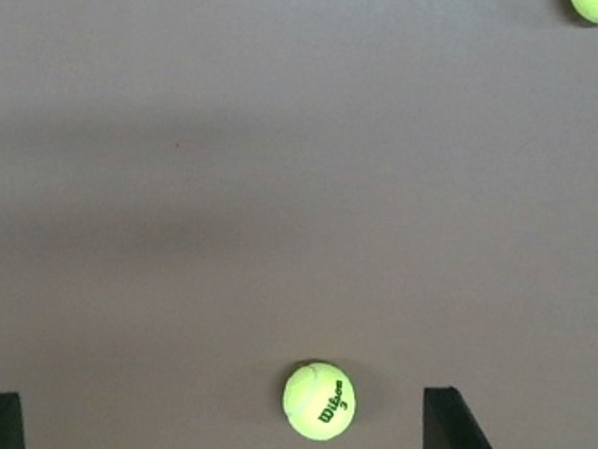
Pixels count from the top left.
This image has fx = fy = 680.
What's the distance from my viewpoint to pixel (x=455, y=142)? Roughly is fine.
approx. 63 centimetres
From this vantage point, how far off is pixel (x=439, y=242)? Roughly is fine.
approx. 66 centimetres
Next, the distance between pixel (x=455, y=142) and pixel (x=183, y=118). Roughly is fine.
approx. 25 centimetres
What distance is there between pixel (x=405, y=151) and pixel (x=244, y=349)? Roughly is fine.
approx. 25 centimetres
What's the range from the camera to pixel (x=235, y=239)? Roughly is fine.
approx. 65 centimetres
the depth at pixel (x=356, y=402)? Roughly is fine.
approx. 71 centimetres
